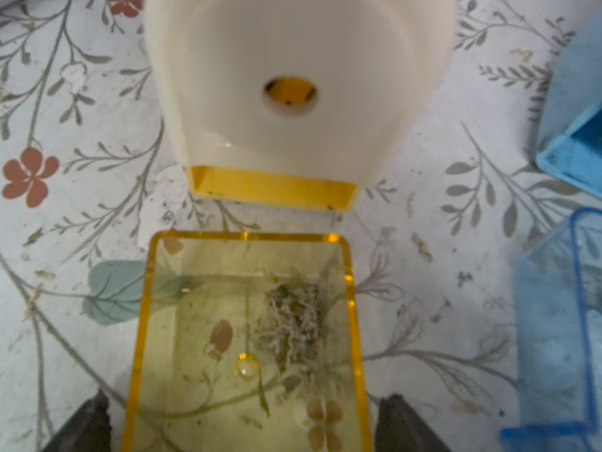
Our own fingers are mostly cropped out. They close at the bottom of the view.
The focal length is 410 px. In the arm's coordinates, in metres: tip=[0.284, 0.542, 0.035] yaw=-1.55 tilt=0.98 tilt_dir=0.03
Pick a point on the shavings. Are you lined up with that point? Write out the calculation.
Shavings: pixel (288, 325)
Going straight down, the gripper lands at: (248, 428)
Offset right in the image ≈ 0.010 m
Offset up in the image ≈ 0.023 m
Image right, in the arm's axes = (cos(yaw), sin(yaw)) = (cos(-1.55), sin(-1.55)) = (0.021, -1.000)
Image up, in the arm's axes = (-sin(yaw), cos(yaw)) = (1.000, 0.021)
Move = offset right · image right + offset up · image up = 0.010 · (0.021, -1.000) + 0.023 · (1.000, 0.021) = (0.023, -0.010) m
Target = tip + move = (0.284, 0.542) + (0.023, -0.010) = (0.307, 0.532) m
Distance to move = √(0.023² + (-0.010)²) = 0.025 m
Lined up (within 0.02 m)? 0.025 ≥ 0.02, so no
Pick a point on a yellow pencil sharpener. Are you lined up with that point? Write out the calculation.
Yellow pencil sharpener: pixel (298, 28)
Going straight down, the gripper lands at: (248, 428)
Offset right in the image ≈ 0.007 m
Offset up in the image ≈ 0.041 m
Image right, in the arm's axes = (cos(yaw), sin(yaw)) = (cos(-1.55), sin(-1.55)) = (0.021, -1.000)
Image up, in the arm's axes = (-sin(yaw), cos(yaw)) = (1.000, 0.021)
Move = offset right · image right + offset up · image up = 0.007 · (0.021, -1.000) + 0.041 · (1.000, 0.021) = (0.041, -0.006) m
Target = tip + move = (0.284, 0.542) + (0.041, -0.006) = (0.325, 0.536) m
Distance to move = √(0.041² + (-0.006)²) = 0.041 m
Lined up (within 0.02 m)? 0.041 ≥ 0.02, so no
